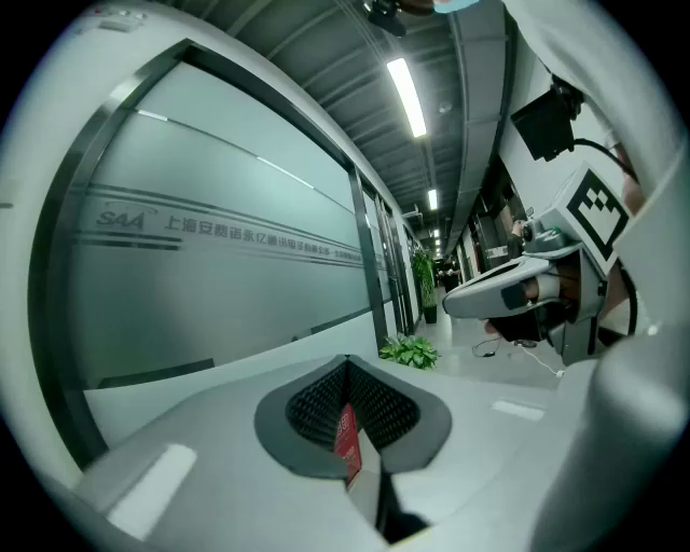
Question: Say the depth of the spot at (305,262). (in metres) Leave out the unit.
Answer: 1.031

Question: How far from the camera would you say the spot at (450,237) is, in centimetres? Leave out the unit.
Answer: 504.9

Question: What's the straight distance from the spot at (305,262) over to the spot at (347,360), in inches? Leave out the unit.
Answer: 38.3

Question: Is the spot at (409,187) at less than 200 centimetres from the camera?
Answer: No

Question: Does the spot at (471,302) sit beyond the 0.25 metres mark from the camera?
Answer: No

